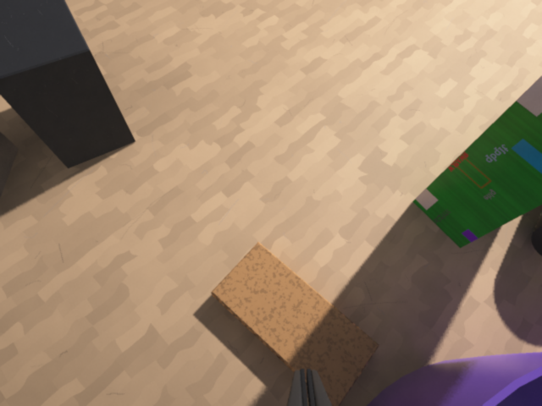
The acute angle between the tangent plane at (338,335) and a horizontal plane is 0°.
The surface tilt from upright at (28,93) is 0°.
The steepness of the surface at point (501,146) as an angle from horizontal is 90°.
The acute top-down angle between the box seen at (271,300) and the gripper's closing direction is 41°.
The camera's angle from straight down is 25°.
